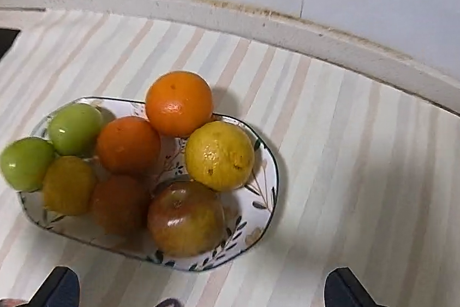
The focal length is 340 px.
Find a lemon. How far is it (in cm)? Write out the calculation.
Location: (219, 154)
Opposite edges: (188, 139), (251, 171)
Apparent size = sqrt((251 - 188)**2 + (171 - 139)**2) = 71 px
Actual size ~ 6.1 cm
Distance from the camera = focal length * actual size / apparent size = 340 * 6.1 / 71 = 29.2 cm
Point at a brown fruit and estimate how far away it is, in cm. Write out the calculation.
Location: (186, 216)
Opposite edges: (147, 222), (223, 215)
Apparent size = sqrt((223 - 147)**2 + (222 - 215)**2) = 76 px
Actual size ~ 6.1 cm
Distance from the camera = focal length * actual size / apparent size = 340 * 6.1 / 76 = 27.3 cm
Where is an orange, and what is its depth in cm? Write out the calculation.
Location: (180, 97)
Opposite edges: (145, 104), (212, 104)
Apparent size = 212 - 145 = 67 px
Actual size ~ 6.2 cm
Distance from the camera = focal length * actual size / apparent size = 340 * 6.2 / 67 = 31.5 cm
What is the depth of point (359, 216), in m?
0.31
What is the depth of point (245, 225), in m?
0.30
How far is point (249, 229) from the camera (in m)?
0.30
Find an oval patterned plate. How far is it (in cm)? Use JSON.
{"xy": [250, 208], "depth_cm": 30.9}
